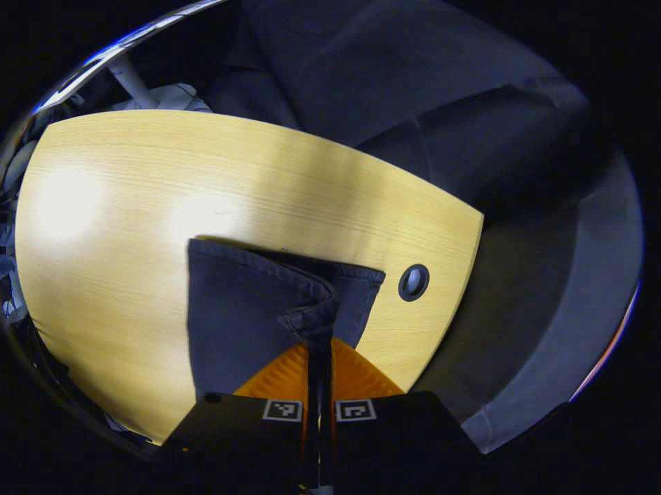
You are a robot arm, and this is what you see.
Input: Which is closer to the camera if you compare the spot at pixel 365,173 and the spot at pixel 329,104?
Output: the spot at pixel 365,173
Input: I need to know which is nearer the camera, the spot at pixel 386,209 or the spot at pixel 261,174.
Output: the spot at pixel 261,174
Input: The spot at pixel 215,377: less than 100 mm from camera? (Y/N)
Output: N
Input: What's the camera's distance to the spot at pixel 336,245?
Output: 238 mm
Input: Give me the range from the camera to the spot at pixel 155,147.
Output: 151 mm
